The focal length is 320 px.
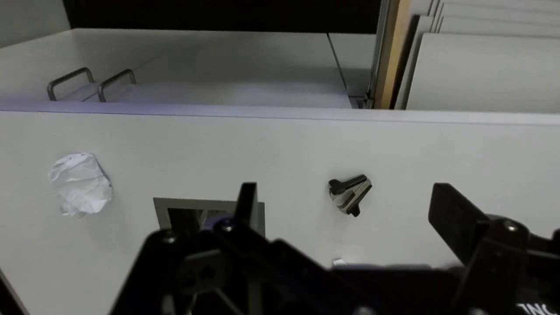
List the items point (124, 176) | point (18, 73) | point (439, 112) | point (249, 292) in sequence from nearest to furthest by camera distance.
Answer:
point (249, 292), point (439, 112), point (124, 176), point (18, 73)

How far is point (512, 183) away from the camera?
0.429 m

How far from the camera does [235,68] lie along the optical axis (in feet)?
2.091

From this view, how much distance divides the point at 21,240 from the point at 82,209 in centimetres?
20.0

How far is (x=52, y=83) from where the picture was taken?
19.48 inches

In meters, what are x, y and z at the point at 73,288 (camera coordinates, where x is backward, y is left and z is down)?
(-0.583, 0.377, 0.236)

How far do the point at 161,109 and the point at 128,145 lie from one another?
6.6 centimetres

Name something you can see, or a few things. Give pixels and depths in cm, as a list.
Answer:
- staple remover [350,194]: 42.2 cm

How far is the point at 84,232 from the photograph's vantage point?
1.669 feet

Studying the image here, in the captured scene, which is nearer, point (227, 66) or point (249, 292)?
point (249, 292)

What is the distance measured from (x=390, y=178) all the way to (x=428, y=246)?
14.6cm

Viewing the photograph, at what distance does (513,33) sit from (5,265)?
2.852 ft

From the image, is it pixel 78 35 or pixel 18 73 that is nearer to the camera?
pixel 18 73

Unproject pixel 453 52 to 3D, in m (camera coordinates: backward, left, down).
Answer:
(-0.420, -0.225, -0.139)

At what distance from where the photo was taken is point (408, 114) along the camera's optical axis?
1.308 feet

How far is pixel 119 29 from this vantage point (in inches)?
41.94

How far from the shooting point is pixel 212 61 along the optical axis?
689 mm

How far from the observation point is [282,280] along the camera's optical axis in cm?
8.3
